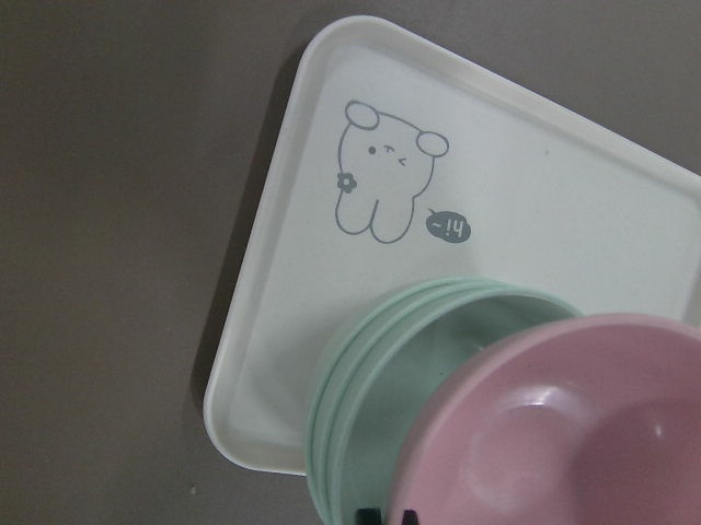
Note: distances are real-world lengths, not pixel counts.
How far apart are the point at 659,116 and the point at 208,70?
0.274 meters

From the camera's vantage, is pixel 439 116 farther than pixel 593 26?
No

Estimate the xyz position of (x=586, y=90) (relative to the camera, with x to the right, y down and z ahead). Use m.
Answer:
(0.137, -0.103, 0.297)

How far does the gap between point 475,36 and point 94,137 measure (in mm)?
194

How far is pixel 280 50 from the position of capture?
0.235m

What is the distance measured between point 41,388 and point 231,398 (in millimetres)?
82

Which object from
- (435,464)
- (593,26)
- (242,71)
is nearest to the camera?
(435,464)

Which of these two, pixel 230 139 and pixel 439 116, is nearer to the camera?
pixel 230 139

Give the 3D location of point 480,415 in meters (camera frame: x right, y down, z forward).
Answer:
(0.053, 0.062, 0.210)

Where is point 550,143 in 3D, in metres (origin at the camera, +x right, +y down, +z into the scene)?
(0.114, -0.070, 0.292)

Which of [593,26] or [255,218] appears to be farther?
[593,26]

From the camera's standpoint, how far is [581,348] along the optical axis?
0.201 m

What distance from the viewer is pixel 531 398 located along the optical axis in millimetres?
216

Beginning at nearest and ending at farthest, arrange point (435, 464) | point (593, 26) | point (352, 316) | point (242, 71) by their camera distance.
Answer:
point (435, 464) < point (242, 71) < point (352, 316) < point (593, 26)

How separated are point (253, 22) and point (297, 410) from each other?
188mm

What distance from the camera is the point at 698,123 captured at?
0.331 metres

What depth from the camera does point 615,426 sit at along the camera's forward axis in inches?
8.59

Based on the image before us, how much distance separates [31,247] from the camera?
8.33 inches

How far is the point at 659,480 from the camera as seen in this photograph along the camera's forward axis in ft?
0.697

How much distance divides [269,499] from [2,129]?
0.210 m

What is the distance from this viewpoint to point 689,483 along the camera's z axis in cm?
20.8

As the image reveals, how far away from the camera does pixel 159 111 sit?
0.221 metres

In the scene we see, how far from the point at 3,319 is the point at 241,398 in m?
0.108
